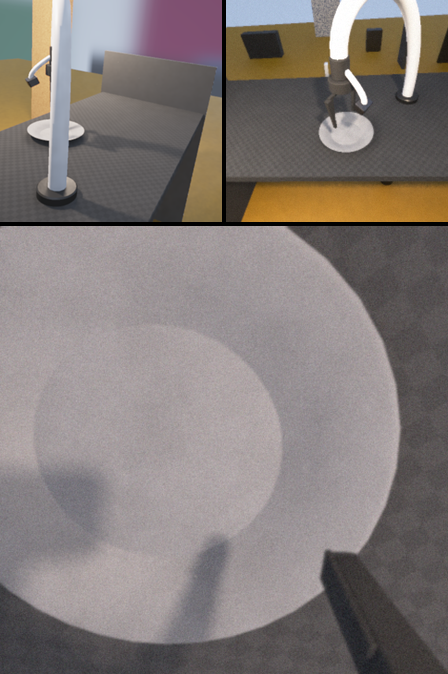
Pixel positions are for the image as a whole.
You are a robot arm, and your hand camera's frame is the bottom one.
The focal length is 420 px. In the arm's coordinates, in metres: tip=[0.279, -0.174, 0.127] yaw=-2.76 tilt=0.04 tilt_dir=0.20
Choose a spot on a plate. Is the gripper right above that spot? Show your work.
Plate: at (154, 422)
Spot straight below the gripper: (177, 448)
Error right in the picture ≈ -0.009 m
Error up in the picture ≈ 0.010 m
Picture right, in the arm's axes = (cos(yaw), sin(yaw)) = (cos(-2.76), sin(-2.76)) = (-0.928, -0.372)
Picture up, in the arm's axes = (-sin(yaw), cos(yaw)) = (0.372, -0.928)
Move = error right * picture right + error up * picture up = -0.009 * (-0.928, -0.372) + 0.010 * (0.372, -0.928) = (0.012, -0.006) m
Target = tip + move = (0.279, -0.174) + (0.012, -0.006) = (0.291, -0.180) m
Length of the move = sqrt(0.012^2 + (-0.006)^2) = 0.013 m
Lined up (within 0.02 m)? 0.013 < 0.02, so yes
